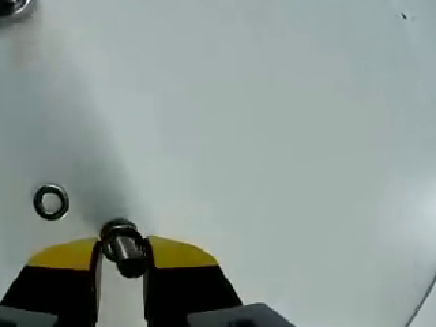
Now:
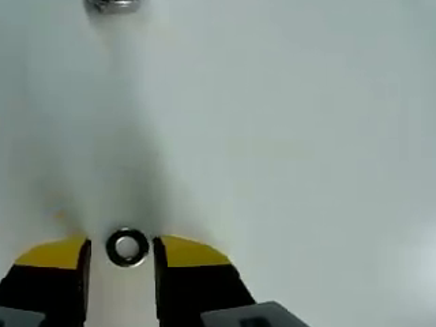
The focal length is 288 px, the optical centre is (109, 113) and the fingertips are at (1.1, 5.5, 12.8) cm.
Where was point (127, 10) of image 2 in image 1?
[20, 19]
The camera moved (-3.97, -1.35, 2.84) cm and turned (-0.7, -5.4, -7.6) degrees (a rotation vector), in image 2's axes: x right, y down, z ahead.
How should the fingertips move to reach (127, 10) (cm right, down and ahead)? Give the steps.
Same point in image 1: (20, 19)
Lens distortion: too large to triangulate
Depth by eye ≈ 14.7 cm
Right of the camera ≈ 0.9 cm
Down from the camera ≈ -5.5 cm
From the fingertips = (right, down, depth) - fingertips = (0.9, -5.5, 14.7) - (1.1, 5.5, 12.8) = (-0.2, -11.0, 1.9) cm
Between the fingers? no
